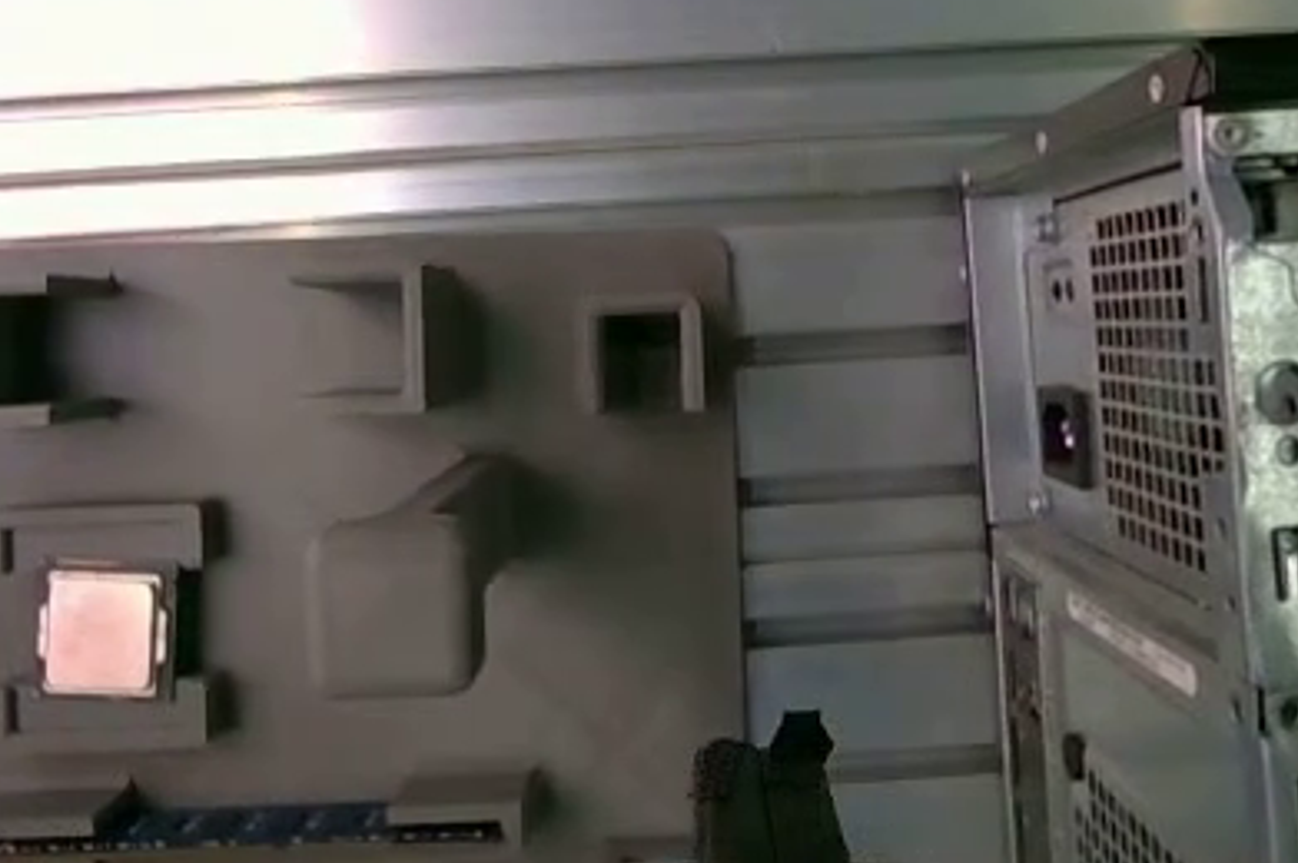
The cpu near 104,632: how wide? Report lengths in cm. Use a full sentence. The estimated width of the cpu near 104,632 is 3.5cm.
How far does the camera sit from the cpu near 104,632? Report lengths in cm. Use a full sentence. The distance from the camera to the cpu near 104,632 is 34.9cm.
